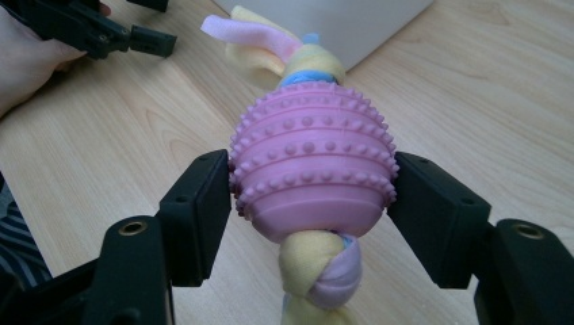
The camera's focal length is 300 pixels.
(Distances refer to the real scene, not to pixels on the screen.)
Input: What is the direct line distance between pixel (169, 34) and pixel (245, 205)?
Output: Around 26.2 centimeters, point to point.
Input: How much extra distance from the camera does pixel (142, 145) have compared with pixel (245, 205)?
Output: by 18.0 centimeters
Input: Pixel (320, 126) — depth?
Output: Pixel (320, 126) sits about 8.0 centimeters away.
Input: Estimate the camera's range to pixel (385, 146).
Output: It's about 8.8 centimeters away.
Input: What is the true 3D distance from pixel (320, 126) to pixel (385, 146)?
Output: It's about 2.2 centimeters.
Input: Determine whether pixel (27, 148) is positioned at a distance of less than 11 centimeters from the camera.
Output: No
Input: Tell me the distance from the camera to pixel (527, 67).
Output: Roughly 24.1 centimeters from the viewpoint.
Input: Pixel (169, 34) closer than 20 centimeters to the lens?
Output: No
